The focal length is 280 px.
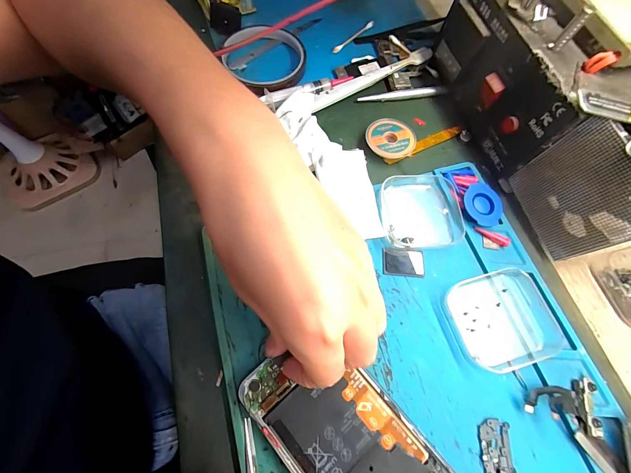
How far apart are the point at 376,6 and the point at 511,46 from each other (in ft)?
0.607

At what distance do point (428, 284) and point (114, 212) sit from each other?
3.801 feet

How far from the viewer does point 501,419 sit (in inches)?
7.20

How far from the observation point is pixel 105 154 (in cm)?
105.1

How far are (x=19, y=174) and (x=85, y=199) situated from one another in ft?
0.710

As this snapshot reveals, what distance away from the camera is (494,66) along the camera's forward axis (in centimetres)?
22.4

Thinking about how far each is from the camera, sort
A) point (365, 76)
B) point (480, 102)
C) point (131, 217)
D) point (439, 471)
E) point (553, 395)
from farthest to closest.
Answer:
point (131, 217) → point (365, 76) → point (480, 102) → point (553, 395) → point (439, 471)

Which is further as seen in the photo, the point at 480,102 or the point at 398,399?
the point at 480,102

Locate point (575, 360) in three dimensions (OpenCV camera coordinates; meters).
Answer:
(0.184, 0.088, 0.196)

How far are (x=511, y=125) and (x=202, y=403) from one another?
0.303m

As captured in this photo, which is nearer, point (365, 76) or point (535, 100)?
point (535, 100)

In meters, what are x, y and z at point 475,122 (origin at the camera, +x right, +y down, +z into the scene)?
(0.147, -0.105, 0.256)

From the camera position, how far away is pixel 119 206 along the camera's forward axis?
1030 millimetres

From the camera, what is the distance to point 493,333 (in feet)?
0.660

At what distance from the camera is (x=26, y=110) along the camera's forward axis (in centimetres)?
100.8

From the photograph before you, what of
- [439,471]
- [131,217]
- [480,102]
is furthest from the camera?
[131,217]

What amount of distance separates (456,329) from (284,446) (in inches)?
5.50

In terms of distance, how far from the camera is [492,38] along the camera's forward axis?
22.0 centimetres

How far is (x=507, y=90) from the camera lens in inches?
8.54

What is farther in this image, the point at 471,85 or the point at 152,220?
the point at 152,220

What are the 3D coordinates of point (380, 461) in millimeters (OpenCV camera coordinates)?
(39, 134, 165)

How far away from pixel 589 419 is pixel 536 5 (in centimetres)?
28.5

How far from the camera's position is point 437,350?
0.650 ft
